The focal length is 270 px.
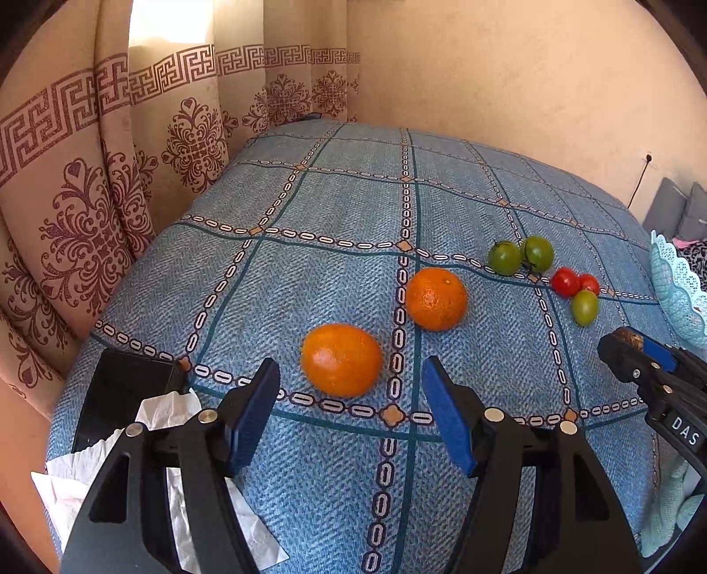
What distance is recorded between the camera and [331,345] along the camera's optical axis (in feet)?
0.412

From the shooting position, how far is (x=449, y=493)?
101 millimetres

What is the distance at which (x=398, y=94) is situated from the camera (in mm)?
882

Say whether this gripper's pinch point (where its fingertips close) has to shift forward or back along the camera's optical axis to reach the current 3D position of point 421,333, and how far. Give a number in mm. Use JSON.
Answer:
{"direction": "forward", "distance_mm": 33}

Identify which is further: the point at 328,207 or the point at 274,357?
the point at 328,207

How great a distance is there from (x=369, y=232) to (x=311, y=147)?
21.0cm

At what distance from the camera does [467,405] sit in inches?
3.07

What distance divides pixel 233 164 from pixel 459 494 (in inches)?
15.91

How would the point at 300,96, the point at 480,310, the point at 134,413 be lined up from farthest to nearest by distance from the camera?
1. the point at 300,96
2. the point at 480,310
3. the point at 134,413

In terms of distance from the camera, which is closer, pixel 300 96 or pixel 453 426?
pixel 453 426

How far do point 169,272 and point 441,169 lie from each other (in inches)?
13.17

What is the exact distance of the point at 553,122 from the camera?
74.3 cm

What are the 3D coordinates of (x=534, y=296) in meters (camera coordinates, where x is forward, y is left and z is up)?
(0.191, -0.154, -0.004)

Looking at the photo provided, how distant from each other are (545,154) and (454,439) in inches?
52.17

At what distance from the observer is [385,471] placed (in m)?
0.110

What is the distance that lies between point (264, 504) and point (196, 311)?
0.416 feet

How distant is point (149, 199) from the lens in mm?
294

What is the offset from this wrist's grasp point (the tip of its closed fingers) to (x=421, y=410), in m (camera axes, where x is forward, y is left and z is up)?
(0.001, -0.038, -0.029)

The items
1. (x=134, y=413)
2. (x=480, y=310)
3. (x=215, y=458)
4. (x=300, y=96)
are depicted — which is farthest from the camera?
(x=300, y=96)

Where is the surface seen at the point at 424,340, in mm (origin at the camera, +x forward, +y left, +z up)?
(161, -45, -30)

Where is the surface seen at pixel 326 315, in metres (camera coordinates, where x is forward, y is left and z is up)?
(0.170, 0.015, -0.015)

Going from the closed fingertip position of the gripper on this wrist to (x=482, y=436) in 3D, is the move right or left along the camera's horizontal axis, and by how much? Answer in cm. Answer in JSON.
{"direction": "right", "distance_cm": 4.0}

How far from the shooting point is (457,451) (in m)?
0.069

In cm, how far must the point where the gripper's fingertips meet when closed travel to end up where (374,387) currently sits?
2.4

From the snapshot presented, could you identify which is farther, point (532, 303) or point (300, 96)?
point (300, 96)

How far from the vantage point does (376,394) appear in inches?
5.45

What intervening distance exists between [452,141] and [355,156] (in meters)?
0.245
